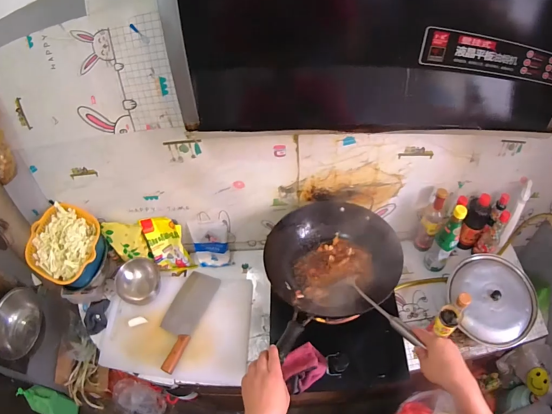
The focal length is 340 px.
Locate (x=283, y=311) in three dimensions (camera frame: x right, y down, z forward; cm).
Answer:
(1.5, 25.9, 80.1)

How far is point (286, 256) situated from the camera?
2.542 feet

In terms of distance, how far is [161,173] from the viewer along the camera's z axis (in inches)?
32.37

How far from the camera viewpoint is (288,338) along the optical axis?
59.8 centimetres

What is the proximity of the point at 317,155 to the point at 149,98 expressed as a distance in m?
0.412

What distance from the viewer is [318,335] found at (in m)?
1.171

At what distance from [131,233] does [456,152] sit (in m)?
0.931

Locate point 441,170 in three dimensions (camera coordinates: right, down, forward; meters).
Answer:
(0.443, -0.100, 0.819)

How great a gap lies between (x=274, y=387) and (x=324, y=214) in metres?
0.437

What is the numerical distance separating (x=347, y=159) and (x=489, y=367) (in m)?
1.073

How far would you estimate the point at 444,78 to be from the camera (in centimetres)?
140.5

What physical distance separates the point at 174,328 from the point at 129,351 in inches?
6.37

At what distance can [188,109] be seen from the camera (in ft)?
2.005

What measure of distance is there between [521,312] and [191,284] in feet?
3.098

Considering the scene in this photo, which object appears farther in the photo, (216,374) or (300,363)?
(216,374)

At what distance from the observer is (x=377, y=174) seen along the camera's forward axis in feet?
2.726

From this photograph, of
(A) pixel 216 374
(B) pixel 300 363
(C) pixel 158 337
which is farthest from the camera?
(C) pixel 158 337

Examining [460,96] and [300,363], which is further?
[460,96]

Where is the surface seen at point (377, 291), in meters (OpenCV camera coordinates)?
(0.211, 0.180, 0.670)

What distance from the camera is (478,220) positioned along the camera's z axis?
2.932ft

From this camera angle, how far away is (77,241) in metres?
0.839

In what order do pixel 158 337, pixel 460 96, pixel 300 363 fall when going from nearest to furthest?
pixel 300 363
pixel 158 337
pixel 460 96
